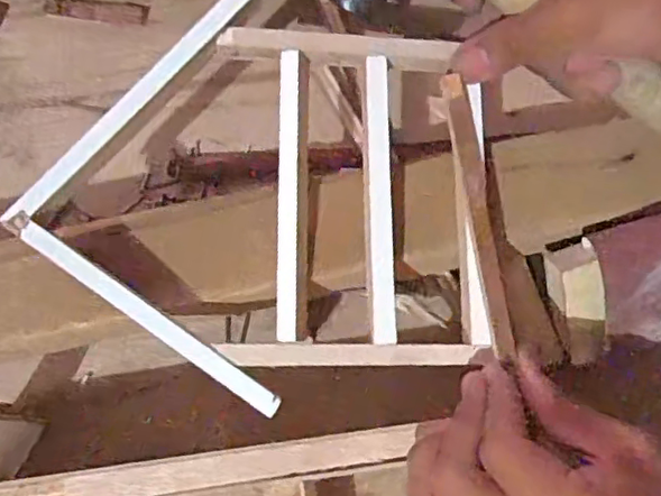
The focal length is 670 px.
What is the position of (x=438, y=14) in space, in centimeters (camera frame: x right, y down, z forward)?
(5.4, -11.8, 33.5)

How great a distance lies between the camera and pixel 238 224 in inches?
12.69

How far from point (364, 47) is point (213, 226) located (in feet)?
0.366

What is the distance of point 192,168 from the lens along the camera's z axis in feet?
1.318

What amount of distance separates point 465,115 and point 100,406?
0.229 meters

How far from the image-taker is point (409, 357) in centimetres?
30.0

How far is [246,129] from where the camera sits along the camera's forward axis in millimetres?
411

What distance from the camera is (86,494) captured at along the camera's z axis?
0.291 meters

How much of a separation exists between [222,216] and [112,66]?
6.27 inches

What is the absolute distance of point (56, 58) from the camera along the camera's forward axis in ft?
1.386

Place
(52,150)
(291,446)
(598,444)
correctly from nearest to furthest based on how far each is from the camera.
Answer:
(598,444)
(291,446)
(52,150)

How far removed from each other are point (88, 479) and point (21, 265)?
101mm

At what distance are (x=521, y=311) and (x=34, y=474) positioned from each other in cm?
25.6

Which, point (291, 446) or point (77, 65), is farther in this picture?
point (77, 65)

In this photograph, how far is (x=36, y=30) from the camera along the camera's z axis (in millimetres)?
426

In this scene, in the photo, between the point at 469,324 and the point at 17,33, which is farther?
the point at 17,33

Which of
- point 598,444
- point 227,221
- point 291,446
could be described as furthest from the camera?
point 227,221

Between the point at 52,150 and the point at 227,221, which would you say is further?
the point at 52,150

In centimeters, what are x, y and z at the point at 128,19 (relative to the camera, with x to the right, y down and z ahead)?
(-12.8, -14.5, 43.2)

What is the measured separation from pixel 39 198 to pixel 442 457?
20.1 cm

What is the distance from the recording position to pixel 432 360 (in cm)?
30.1

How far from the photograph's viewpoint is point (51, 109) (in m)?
0.412

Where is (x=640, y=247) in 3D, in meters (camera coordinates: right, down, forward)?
(0.149, 0.000, 0.317)
